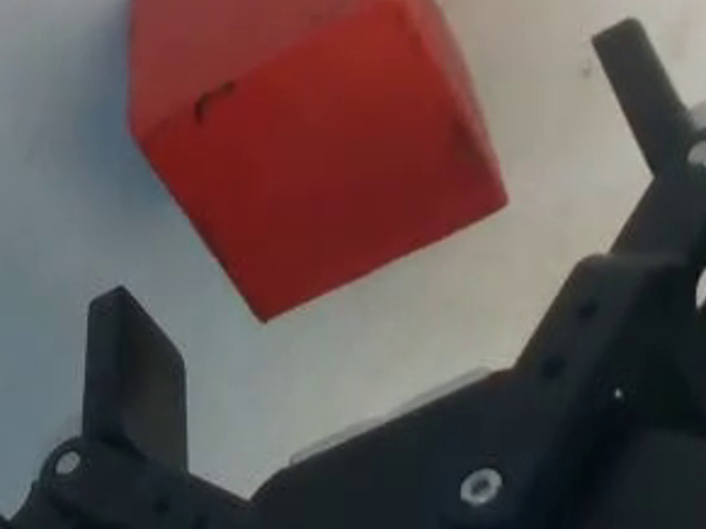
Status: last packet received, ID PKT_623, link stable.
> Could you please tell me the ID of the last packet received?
The last packet received has the ID PKT_623.
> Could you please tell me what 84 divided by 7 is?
12
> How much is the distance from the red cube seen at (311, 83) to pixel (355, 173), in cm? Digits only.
1.8
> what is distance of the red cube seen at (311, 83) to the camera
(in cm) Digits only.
24.2
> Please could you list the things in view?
Red block, black gripper, pale surface
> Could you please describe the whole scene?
A red block with a small dark mark on one edge rests on a pale, plain surface. The black jaws of a gripper reach in from the bottom and right of the view. The block sits near the top of the picture and is partly cut off by its edge.
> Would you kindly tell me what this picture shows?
It shows a red block on a pale surface, seen from just behind the open black jaws of a gripper.
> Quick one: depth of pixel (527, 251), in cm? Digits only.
33.1
